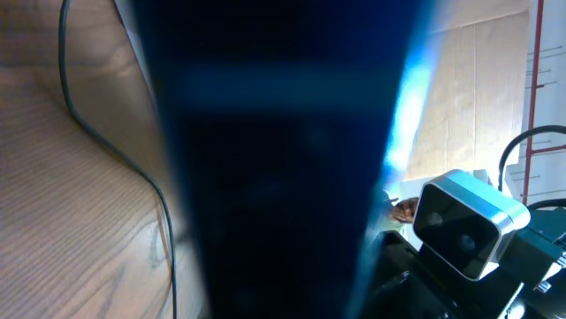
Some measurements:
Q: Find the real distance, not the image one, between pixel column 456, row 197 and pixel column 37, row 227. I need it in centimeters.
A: ~28.5 cm
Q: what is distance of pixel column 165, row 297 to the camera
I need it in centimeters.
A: Estimated at 35.7 cm.
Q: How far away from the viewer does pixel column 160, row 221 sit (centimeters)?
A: I'd say 37.6 cm.
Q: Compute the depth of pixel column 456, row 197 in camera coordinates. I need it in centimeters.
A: About 13.5 cm.
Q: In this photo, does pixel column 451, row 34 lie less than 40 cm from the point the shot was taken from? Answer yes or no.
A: No
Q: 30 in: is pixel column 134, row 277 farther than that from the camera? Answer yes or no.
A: No
